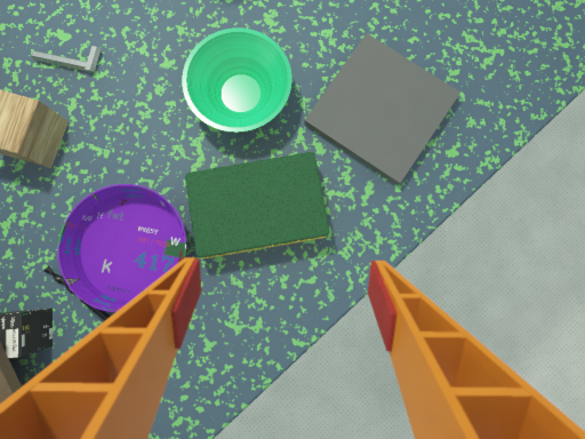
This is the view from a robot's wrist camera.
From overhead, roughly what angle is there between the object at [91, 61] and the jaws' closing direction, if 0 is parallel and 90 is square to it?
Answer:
12 degrees
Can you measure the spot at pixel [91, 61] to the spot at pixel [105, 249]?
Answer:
0.164 meters
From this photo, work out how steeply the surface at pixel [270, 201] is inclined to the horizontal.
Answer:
0 degrees
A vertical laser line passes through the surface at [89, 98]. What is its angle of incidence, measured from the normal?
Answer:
0 degrees
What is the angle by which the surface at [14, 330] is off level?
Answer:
0 degrees
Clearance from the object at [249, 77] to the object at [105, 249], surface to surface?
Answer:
0.066 meters
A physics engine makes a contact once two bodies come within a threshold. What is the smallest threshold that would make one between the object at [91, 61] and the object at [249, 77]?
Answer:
0.089 meters
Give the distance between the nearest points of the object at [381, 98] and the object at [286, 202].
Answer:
0.023 meters
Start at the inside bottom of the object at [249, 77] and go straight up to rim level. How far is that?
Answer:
0.026 meters
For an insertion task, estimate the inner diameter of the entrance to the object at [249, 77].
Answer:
0.081 meters
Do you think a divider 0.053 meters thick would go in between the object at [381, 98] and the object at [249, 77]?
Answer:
no
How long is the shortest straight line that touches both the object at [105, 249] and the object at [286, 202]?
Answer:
0.006 meters
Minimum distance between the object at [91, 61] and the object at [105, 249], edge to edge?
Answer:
0.113 meters
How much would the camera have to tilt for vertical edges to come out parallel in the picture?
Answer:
83 degrees
